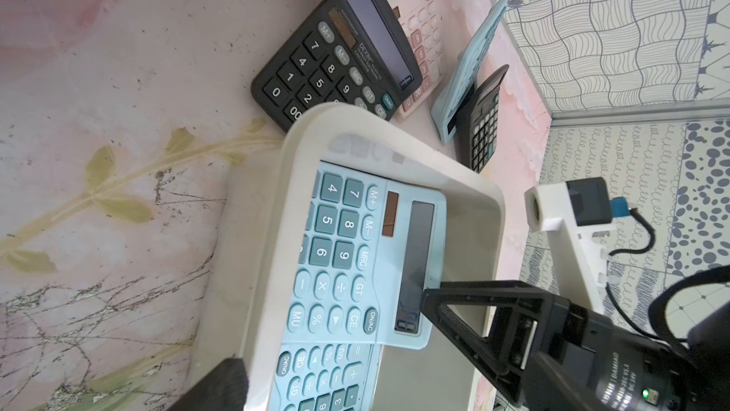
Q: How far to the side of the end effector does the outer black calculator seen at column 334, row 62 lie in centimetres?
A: Left 4.6 centimetres
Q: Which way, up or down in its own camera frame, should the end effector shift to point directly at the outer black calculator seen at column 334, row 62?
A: Up
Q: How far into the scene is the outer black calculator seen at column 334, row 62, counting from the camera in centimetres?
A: Roughly 26.5 centimetres
